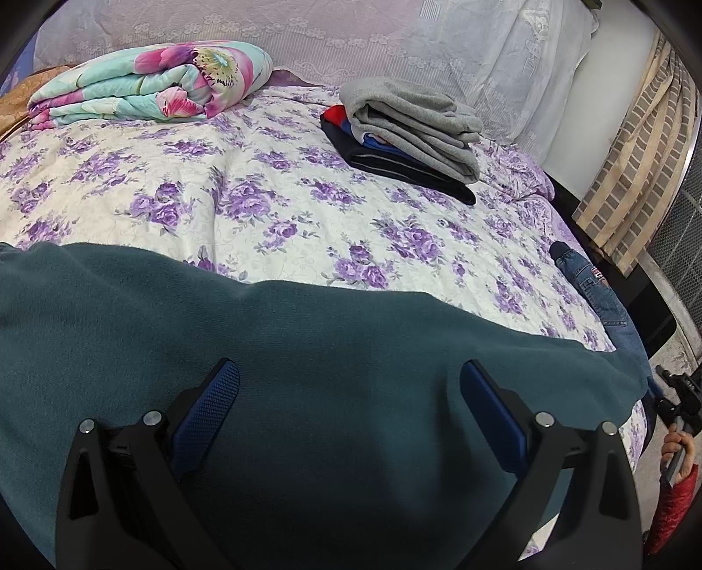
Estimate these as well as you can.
camera to point (447, 278) distance pls
Give it in centimetres. Reply in plain English.
In this image, the depth of point (447, 278) is roughly 22 cm.
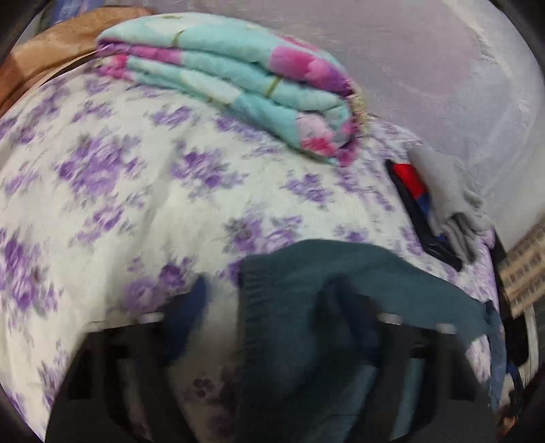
camera to point (144, 175) distance pls
Give it in centimetres. Reply in plain English.
In this image, the depth of point (144, 175) is roughly 12 cm.
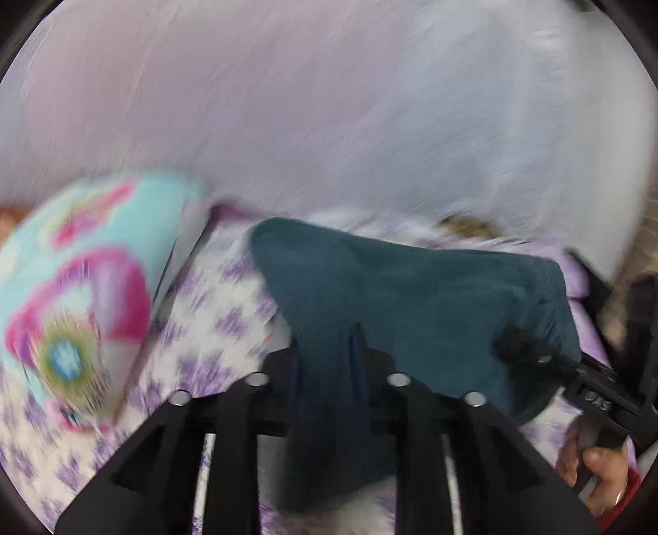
camera to point (157, 226) distance pls
Give it in centimetres. Reply in plain English.
In this image, the depth of point (157, 226) is roughly 30 cm.
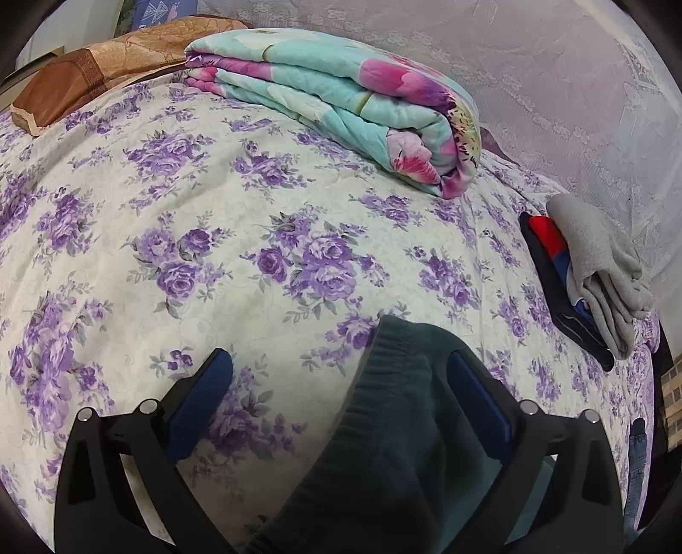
camera to point (357, 186) distance pls
Give it in centimetres. Reply in plain English.
In this image, the depth of point (357, 186) is roughly 21 cm.
